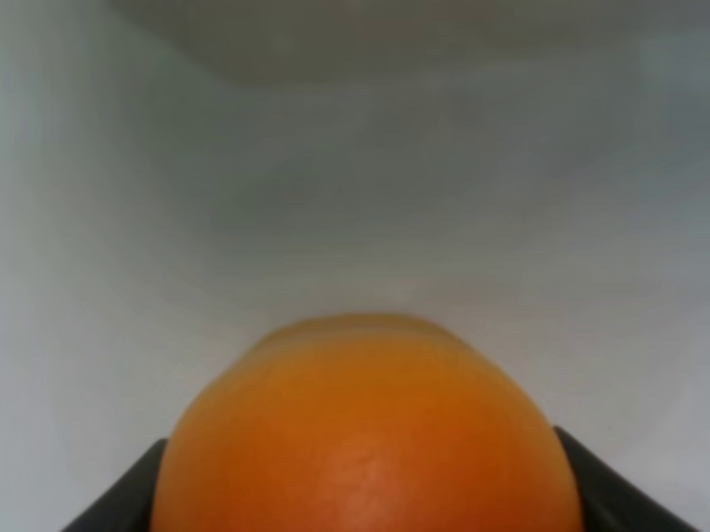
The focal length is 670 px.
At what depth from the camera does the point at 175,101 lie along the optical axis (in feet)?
0.344

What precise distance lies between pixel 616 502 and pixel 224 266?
68 mm

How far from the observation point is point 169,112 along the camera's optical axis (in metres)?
0.105

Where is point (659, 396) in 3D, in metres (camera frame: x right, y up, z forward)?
(0.053, -0.022, 0.117)

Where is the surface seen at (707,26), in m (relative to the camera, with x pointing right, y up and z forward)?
(0.055, 0.038, 0.104)

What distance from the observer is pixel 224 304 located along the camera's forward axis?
11.3 cm

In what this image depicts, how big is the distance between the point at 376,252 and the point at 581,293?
35mm

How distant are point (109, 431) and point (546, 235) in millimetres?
82

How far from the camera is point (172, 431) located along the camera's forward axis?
4.41 inches

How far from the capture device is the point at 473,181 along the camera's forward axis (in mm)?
109

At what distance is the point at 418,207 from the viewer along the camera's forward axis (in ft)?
0.359

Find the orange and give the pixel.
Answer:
(365, 433)

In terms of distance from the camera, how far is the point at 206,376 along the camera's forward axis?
0.379 ft

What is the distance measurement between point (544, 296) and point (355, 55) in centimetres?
5.0

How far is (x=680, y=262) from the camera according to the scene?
112 mm
